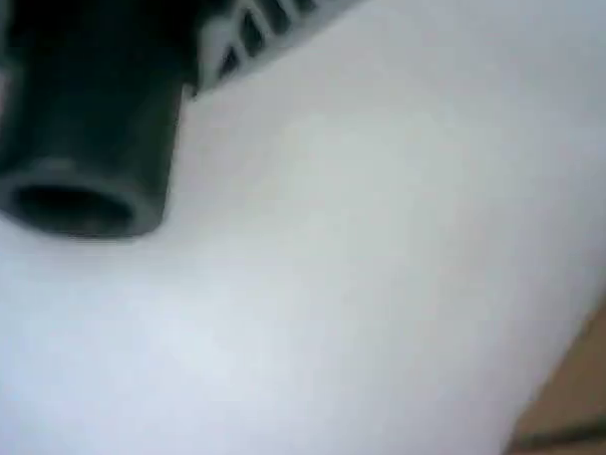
Need depth of the point at (77, 99) from the camera. A rough figure will do. Say it as you would aloud.
seven centimetres
Quick one: depth of the point at (52, 73)? A rough figure will do. Say it as you would aloud.
seven centimetres
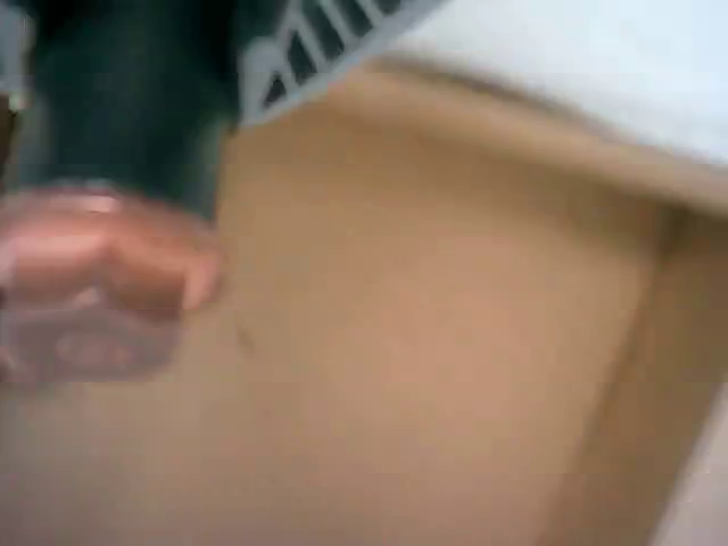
Need depth of the point at (102, 115) from the camera. A rough figure will do. Say it as you would aloud.
six centimetres
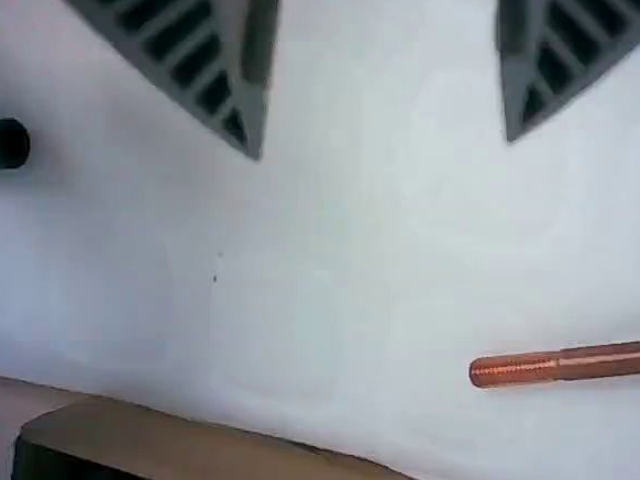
Need depth of the point at (25, 158) from the camera. A rough figure will do. Say it as you would aloud.
twenty-five centimetres
